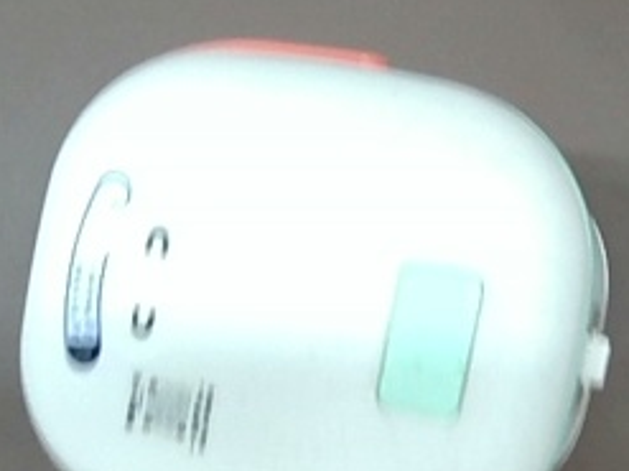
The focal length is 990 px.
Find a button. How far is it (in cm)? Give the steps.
Pixel: (434, 342)
Edge pixels: (416, 413), (443, 263)
Span in pixels = sqrt((443 - 416)^2 + (413 - 263)^2) = 152 px
True span: about 4.6 cm
Distance = focal length * true span / span in pixels = 990 * 4.6 / 152 = 30.0 cm
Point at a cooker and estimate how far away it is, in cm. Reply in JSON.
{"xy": [304, 337], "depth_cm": 30.0}
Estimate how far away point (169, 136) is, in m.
0.312
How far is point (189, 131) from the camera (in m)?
0.311
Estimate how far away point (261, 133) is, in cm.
30.7
